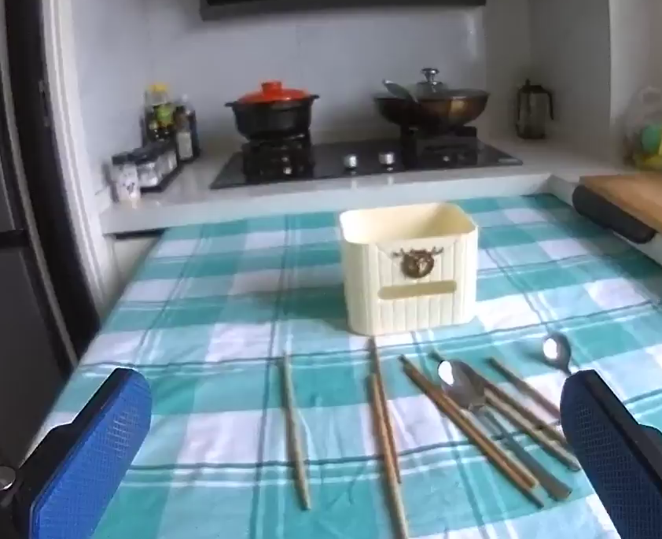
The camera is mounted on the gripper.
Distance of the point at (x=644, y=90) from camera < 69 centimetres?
No.
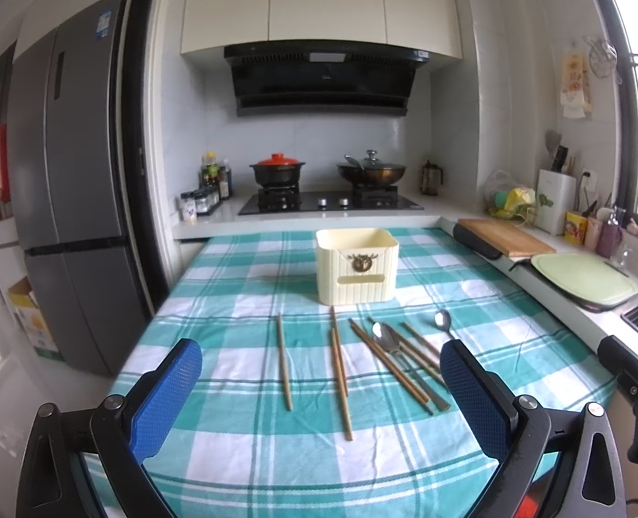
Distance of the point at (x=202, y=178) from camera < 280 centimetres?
Yes.
